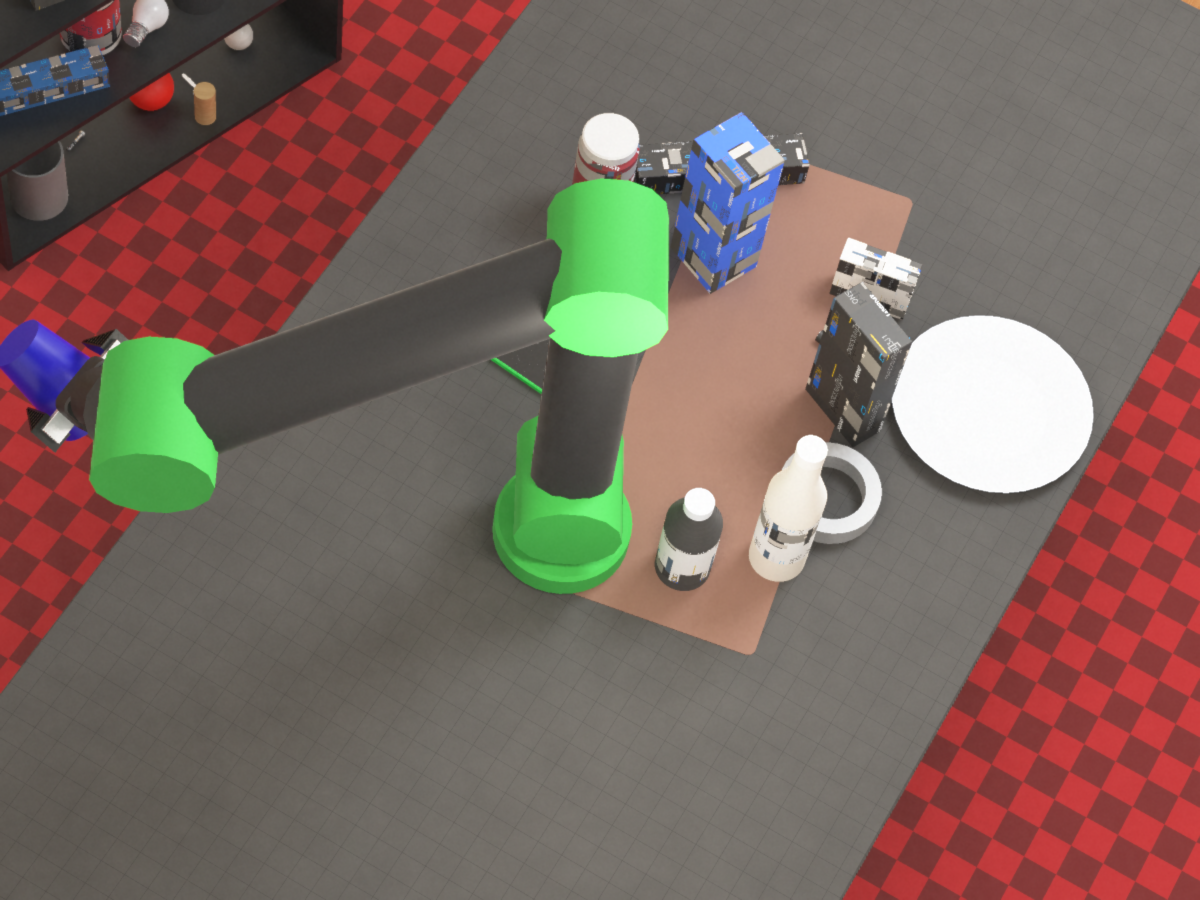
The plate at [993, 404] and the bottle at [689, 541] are 0.43 metres apart.
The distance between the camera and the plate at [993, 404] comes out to 3.17 metres.
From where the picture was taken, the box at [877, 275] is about 3.16 metres away.
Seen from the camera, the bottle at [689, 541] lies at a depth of 2.93 metres.
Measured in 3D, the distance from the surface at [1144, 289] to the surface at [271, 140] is 1.47 metres.
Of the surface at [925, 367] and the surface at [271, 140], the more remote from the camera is the surface at [271, 140].
